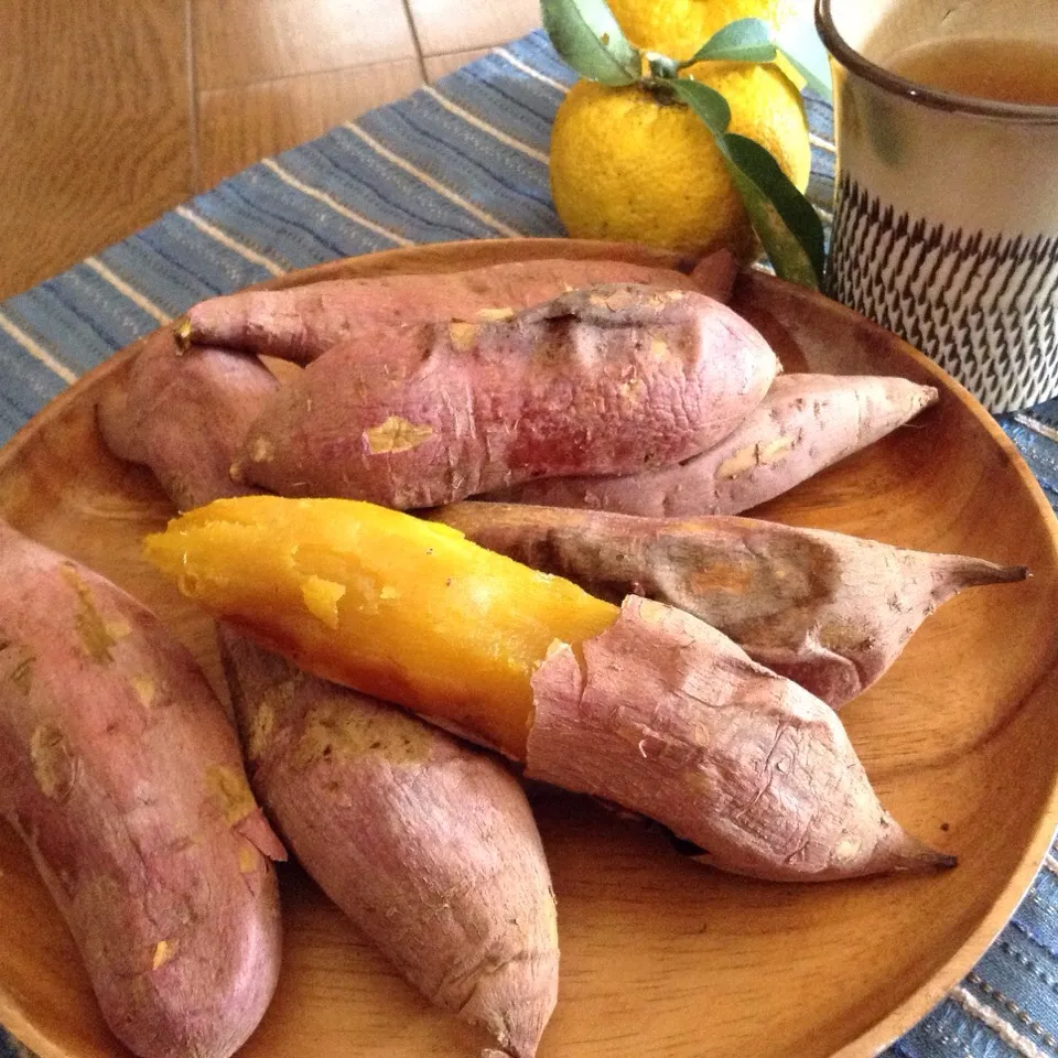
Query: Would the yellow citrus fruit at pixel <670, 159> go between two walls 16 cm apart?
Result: Yes.
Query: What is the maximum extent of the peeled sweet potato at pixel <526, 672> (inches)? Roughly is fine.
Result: Approximately 6 in.
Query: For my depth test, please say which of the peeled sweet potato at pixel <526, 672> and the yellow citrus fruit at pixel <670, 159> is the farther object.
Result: The yellow citrus fruit.
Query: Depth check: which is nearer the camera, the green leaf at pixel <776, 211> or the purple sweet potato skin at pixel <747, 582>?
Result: The purple sweet potato skin.
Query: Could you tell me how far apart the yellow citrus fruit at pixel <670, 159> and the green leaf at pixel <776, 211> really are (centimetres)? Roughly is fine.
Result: Approximately 3 cm.
